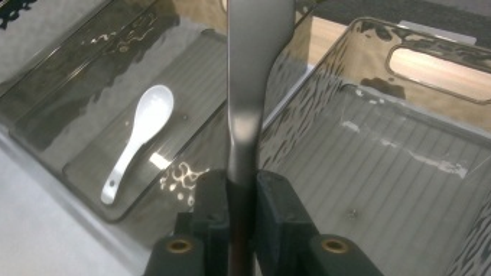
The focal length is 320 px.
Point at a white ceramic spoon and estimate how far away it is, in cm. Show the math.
Position in the image: (139, 138)
Edges: (106, 204), (165, 87)
Size in pixels = √((165 − 106)² + (204 − 87)²) = 131 px
True size ≈ 13.5 cm
Distance = focal length × true size ÷ size in pixels = 320 × 13.5 ÷ 131 = 33.0 cm
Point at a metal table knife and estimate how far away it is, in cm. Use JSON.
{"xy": [253, 74], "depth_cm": 8.0}
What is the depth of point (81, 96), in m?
0.364
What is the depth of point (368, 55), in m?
0.287
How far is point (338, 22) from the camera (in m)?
0.306
